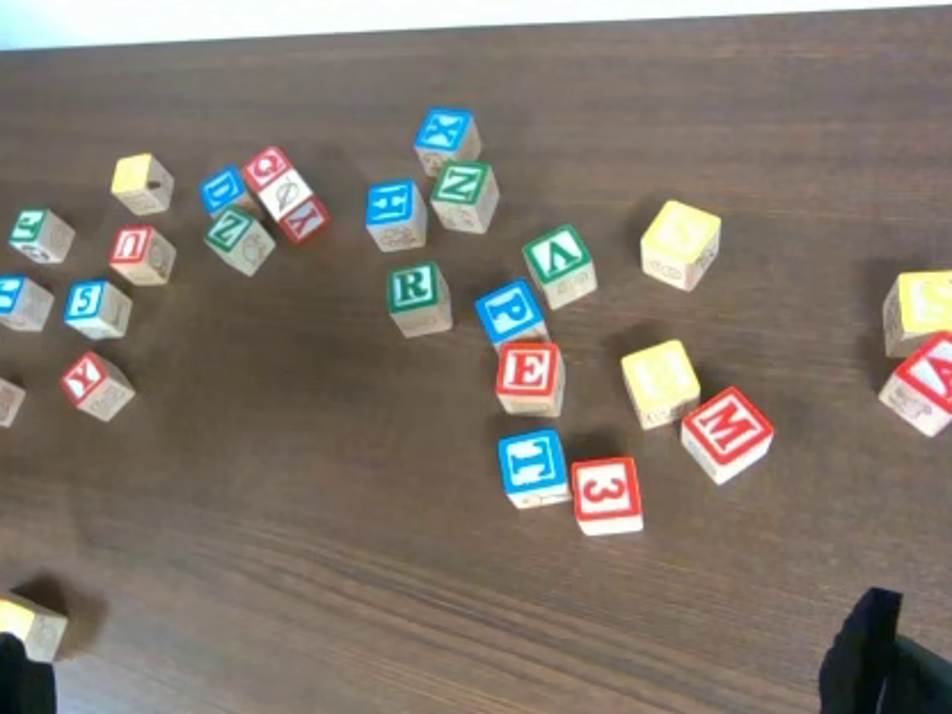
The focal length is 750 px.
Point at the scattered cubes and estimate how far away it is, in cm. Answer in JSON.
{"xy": [557, 369], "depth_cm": 38.9}
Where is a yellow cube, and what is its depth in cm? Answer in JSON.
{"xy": [934, 303], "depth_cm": 34.0}
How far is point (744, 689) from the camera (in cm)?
33.4
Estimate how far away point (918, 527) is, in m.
0.336
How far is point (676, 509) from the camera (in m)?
0.373
